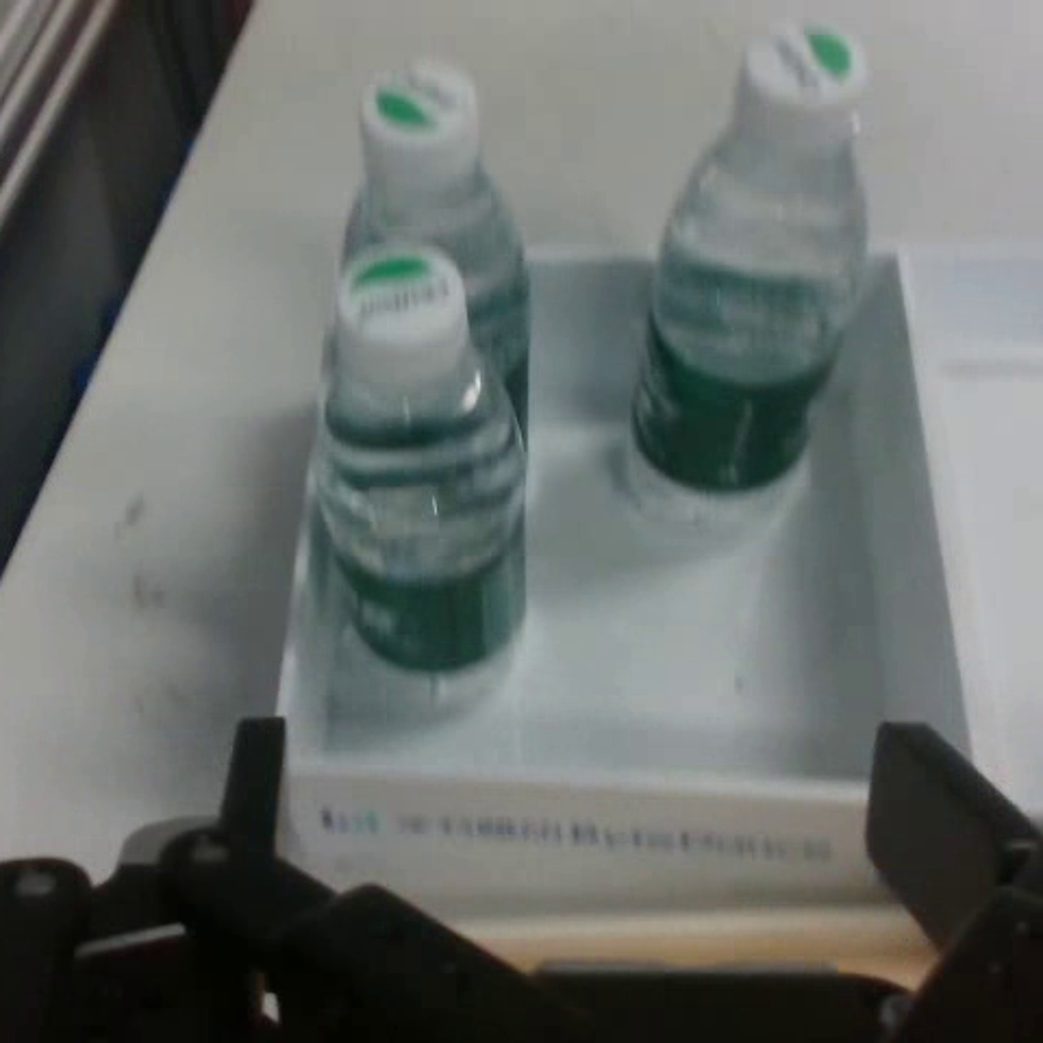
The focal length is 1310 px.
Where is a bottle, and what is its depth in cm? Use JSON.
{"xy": [765, 248], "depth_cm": 37.2}
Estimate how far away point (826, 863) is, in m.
0.392
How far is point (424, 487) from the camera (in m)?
0.352
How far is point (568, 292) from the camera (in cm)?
47.7
